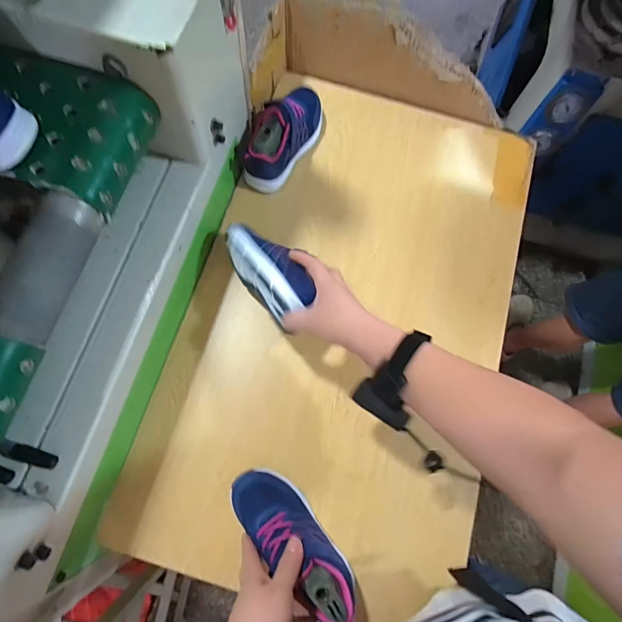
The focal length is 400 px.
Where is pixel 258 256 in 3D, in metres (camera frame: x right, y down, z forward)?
(-0.070, -0.073, 0.534)

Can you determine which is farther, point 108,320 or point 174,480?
point 174,480

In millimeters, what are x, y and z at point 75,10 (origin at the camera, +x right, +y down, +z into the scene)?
(-221, -281, 375)

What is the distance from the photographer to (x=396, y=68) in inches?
27.27

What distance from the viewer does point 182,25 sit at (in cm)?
37.6

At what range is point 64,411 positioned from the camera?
0.426 meters

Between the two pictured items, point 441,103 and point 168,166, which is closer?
point 168,166

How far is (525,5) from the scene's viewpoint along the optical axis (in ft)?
4.176

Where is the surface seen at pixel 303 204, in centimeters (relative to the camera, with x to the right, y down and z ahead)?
(-1.3, -18.1, 68.0)

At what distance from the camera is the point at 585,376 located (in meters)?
1.321

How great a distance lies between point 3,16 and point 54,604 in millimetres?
621

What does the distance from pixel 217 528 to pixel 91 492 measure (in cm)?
16.5

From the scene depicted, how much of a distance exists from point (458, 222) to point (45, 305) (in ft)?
1.935

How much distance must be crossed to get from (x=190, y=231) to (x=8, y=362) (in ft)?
0.843

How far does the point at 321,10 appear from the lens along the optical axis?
0.655 meters

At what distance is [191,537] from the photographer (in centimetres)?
51.2

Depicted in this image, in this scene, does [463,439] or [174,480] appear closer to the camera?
[463,439]

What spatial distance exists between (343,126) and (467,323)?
1.314 ft

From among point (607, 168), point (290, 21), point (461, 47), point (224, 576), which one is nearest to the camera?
point (224, 576)

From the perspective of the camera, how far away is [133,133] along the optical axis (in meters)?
0.415

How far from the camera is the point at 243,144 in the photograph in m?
0.647

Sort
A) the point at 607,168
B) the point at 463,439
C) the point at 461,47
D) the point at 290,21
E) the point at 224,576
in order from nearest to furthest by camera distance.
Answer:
the point at 463,439 < the point at 224,576 < the point at 290,21 < the point at 607,168 < the point at 461,47

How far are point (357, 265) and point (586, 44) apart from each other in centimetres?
75.3
